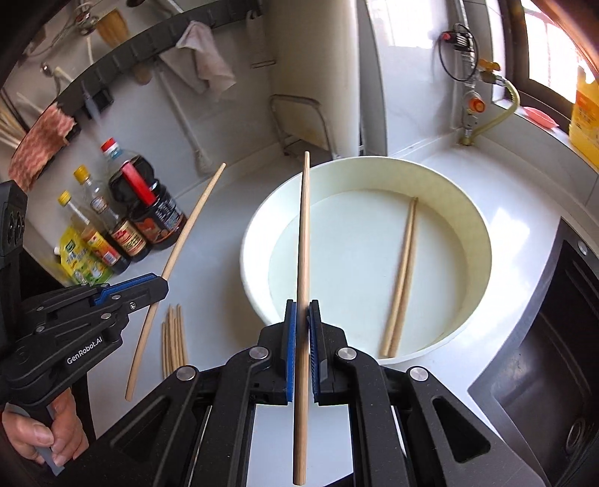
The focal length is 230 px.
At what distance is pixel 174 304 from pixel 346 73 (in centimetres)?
44.1

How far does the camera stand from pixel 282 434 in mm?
194

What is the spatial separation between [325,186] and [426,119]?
0.914 feet

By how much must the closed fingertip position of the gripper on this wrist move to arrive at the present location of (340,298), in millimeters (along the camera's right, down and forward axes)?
(44, 12, 125)

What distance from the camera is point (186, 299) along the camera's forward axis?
0.339 meters

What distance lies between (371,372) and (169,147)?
20.90 inches

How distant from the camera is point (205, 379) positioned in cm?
6.8

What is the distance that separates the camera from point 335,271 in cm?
27.8

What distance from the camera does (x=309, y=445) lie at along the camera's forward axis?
0.593ft

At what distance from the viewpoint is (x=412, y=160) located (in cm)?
39.4

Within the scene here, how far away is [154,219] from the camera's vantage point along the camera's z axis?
38.0 cm

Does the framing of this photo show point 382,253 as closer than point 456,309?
No

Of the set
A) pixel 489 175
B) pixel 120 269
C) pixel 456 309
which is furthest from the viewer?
pixel 120 269

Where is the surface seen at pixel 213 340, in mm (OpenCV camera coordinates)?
(-120, 116, 285)

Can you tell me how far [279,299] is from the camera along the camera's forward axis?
27.3 cm

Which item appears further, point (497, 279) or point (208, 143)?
point (208, 143)

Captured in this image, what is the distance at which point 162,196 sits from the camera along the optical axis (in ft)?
1.258

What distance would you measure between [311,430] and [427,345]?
149 millimetres

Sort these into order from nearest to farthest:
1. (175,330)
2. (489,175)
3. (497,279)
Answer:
(497,279)
(175,330)
(489,175)

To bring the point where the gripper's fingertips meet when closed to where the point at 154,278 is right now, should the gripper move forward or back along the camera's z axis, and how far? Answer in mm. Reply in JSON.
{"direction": "forward", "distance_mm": 21}

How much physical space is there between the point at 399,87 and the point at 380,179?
173 mm

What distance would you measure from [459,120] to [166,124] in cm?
69.3

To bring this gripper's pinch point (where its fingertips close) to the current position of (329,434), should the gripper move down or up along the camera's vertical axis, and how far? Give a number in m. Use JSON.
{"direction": "down", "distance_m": 0.149}

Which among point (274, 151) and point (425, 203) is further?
point (274, 151)

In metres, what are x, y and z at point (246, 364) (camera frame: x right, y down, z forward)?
(-0.019, 0.037, 0.071)

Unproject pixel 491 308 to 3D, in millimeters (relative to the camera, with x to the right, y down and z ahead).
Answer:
(242, 67, 212)

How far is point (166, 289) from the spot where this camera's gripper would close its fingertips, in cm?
11.2
